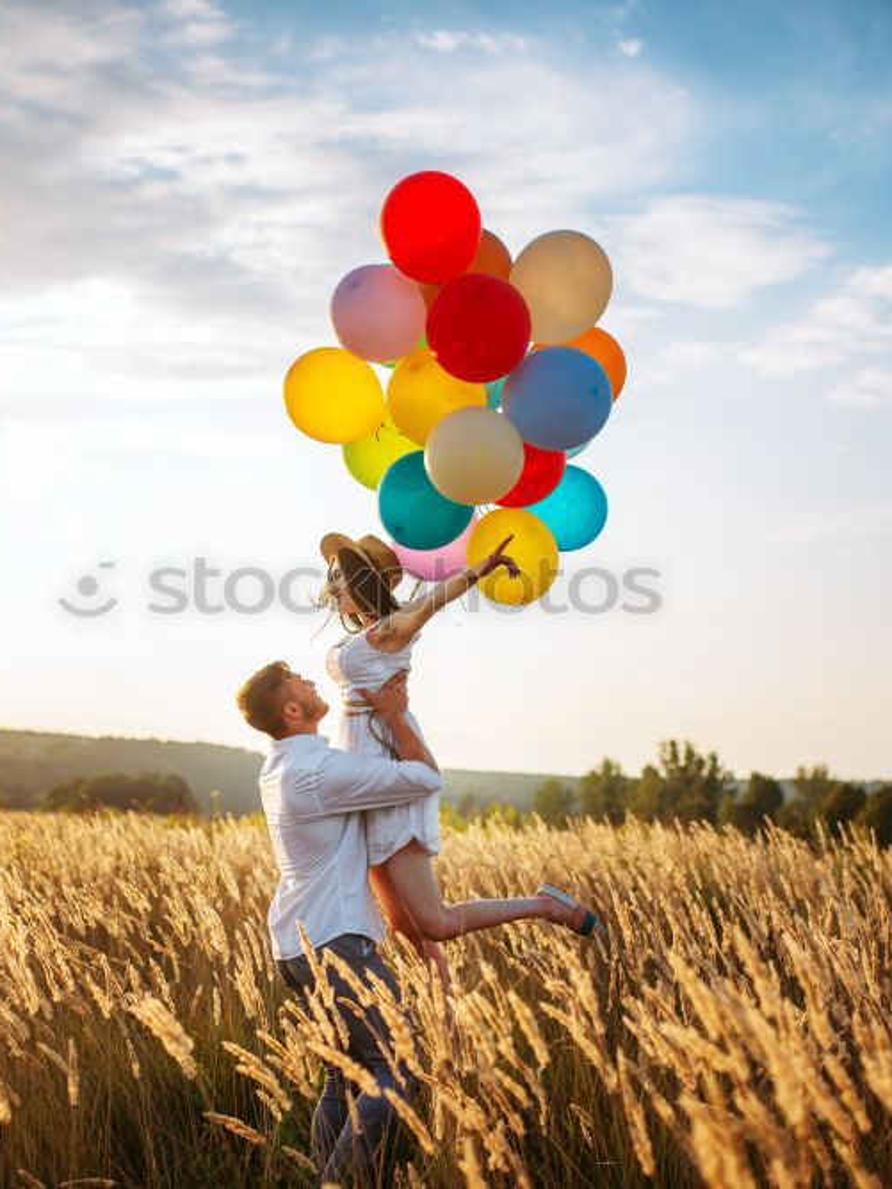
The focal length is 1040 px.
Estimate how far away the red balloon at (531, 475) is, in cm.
465.4
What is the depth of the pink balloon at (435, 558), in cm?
466.8
